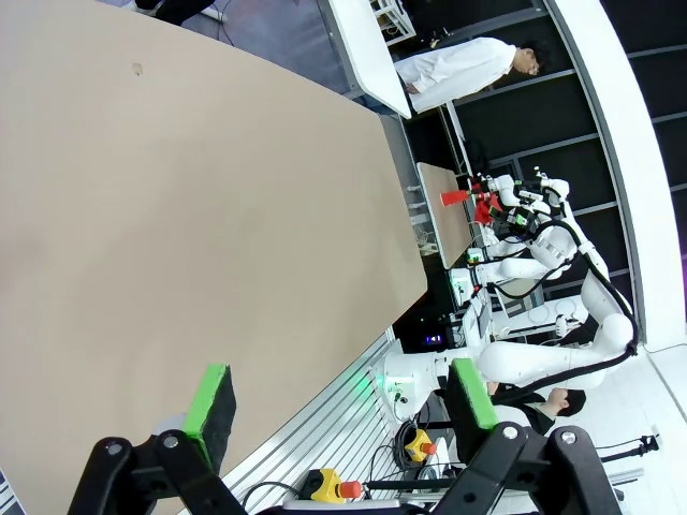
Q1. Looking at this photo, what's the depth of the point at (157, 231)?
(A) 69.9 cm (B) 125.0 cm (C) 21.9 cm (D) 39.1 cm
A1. D

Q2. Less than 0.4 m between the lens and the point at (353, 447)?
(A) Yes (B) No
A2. B

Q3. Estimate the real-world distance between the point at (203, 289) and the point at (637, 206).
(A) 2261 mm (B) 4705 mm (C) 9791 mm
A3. B

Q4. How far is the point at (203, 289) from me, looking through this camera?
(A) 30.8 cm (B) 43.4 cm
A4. B

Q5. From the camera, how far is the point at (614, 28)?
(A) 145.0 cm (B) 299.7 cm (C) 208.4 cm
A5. B

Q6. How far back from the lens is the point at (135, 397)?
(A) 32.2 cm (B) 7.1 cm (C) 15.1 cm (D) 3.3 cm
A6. A

